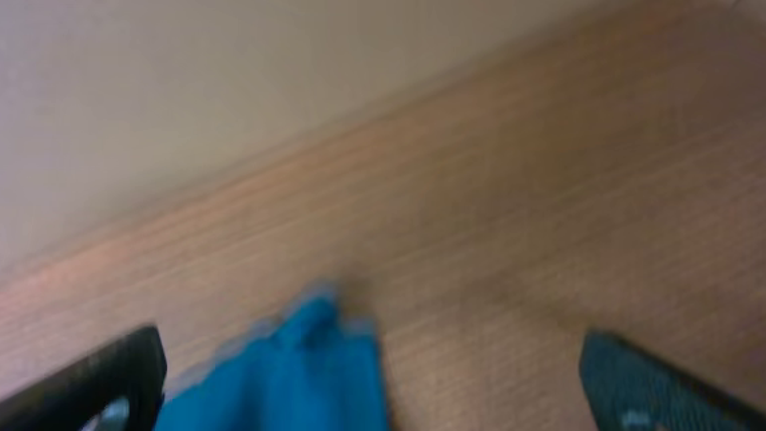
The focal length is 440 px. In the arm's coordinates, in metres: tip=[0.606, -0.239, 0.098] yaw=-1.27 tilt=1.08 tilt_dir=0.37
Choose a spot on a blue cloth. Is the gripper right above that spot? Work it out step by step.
Blue cloth: at (301, 382)
Spot straight below the gripper: (413, 424)
Error right in the picture ≈ -0.048 m
Error up in the picture ≈ 0.017 m
Picture right, in the arm's axes = (cos(yaw), sin(yaw)) = (cos(-1.27), sin(-1.27)) = (0.296, -0.955)
Picture up, in the arm's axes = (-sin(yaw), cos(yaw)) = (0.955, 0.296)
Move = error right * picture right + error up * picture up = -0.048 * (0.296, -0.955) + 0.017 * (0.955, 0.296) = (0.002, 0.051) m
Goal = tip + move = (0.606, -0.239) + (0.002, 0.051) = (0.608, -0.188) m
Distance to move = sqrt(0.002^2 + 0.051^2) = 0.051 m
Lined up (within 0.02 m)? 0.051 >= 0.02, so no
